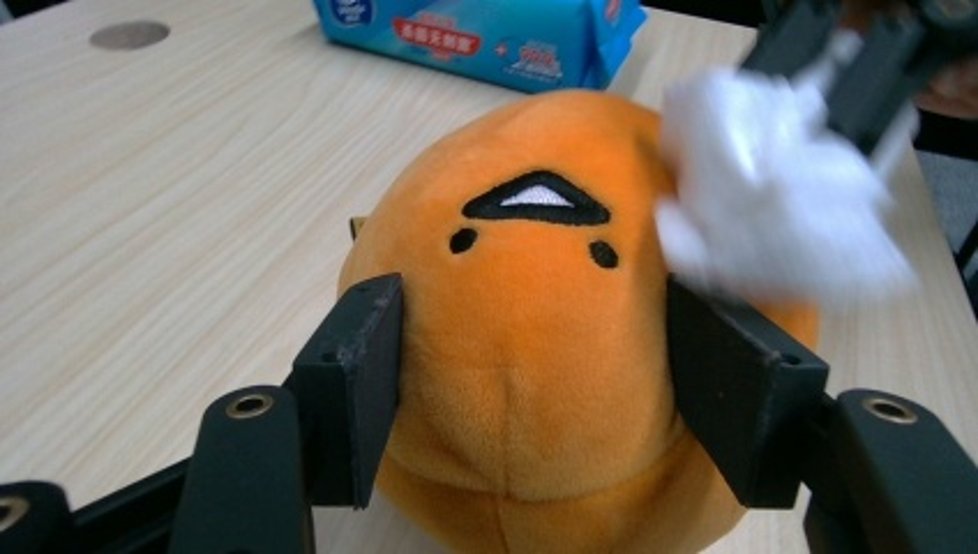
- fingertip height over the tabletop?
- 7.1 cm
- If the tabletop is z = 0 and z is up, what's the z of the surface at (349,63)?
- 0.0 cm
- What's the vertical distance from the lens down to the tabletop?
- 16.0 cm
